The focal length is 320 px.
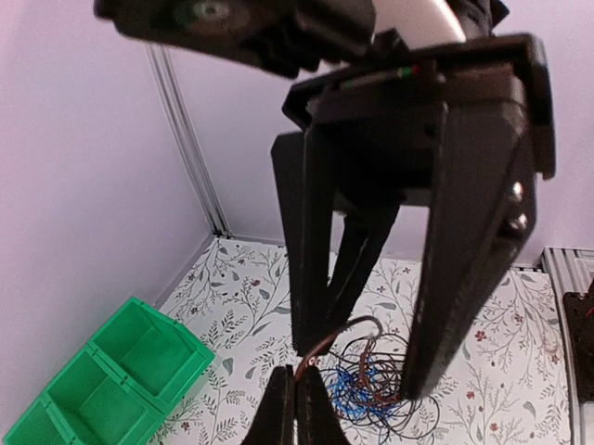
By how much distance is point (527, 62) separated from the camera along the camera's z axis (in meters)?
0.062

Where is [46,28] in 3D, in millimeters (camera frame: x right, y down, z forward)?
(-370, -285, 313)

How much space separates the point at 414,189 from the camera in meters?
0.122

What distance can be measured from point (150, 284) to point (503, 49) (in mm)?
649

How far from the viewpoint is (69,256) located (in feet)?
1.358

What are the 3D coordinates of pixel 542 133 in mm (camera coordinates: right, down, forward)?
(75, -26, 73)

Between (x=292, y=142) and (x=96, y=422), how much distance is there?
0.536 m

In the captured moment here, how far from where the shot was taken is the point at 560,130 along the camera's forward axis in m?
0.359

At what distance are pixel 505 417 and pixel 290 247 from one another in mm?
405

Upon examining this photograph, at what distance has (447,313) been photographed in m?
0.065

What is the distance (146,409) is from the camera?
0.341 meters

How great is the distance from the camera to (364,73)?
99 mm

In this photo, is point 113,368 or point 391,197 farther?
point 113,368

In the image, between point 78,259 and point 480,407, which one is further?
point 78,259

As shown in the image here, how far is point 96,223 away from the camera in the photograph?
46.3cm

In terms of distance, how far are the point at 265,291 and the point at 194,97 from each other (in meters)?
0.397

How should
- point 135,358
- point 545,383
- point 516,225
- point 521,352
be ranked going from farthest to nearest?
point 135,358 → point 521,352 → point 545,383 → point 516,225

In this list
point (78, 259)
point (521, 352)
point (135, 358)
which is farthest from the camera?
point (135, 358)

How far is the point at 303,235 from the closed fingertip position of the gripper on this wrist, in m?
0.048

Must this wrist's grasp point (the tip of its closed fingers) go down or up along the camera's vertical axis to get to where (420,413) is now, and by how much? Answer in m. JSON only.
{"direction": "down", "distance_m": 0.198}

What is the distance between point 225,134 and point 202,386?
45.7 cm

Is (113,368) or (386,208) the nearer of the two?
(386,208)

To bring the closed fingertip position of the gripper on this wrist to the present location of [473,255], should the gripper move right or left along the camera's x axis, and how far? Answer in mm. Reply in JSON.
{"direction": "right", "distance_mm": 39}

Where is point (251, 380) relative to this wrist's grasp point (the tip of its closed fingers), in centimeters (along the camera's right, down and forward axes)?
(-6.3, 18.4, 32.2)

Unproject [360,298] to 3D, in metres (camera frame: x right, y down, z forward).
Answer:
(0.109, 0.133, 0.502)

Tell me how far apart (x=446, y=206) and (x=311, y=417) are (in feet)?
0.192

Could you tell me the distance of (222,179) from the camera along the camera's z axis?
2.228ft
